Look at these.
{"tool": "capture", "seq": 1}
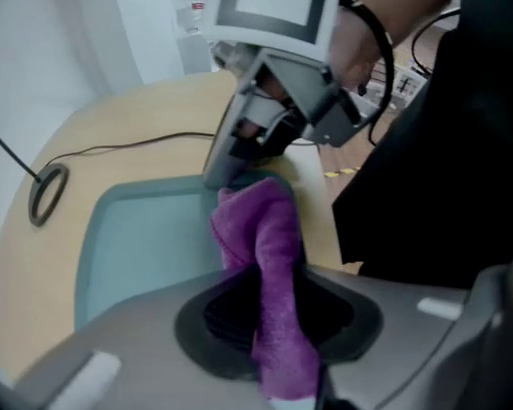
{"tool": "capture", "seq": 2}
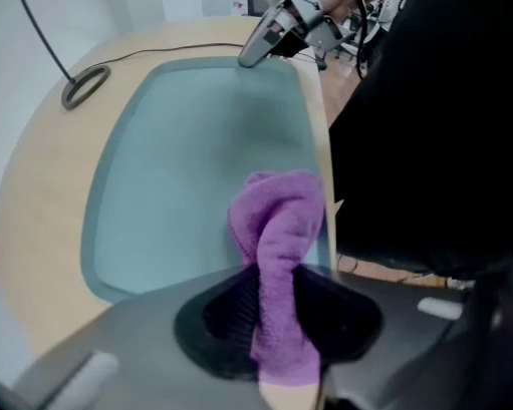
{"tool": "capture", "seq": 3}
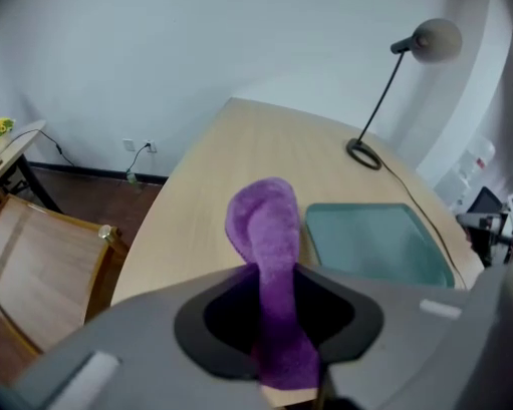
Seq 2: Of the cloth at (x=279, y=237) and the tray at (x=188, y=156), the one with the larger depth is the tray.
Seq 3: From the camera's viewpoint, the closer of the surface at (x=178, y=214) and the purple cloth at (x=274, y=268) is the purple cloth at (x=274, y=268).
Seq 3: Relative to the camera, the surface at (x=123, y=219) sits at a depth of 37.7 inches.
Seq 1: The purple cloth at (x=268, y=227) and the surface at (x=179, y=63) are 59.4 inches apart.
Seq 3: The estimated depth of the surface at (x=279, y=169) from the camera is 12.5 inches.
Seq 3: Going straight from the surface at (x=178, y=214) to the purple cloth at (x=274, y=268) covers 6.5 inches.
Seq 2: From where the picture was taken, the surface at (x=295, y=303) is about 4.0 inches away.
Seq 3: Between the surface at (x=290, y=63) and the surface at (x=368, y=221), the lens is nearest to the surface at (x=368, y=221).
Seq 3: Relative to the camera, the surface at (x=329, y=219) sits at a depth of 9.7 inches.
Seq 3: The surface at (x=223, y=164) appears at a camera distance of 11.7 inches.
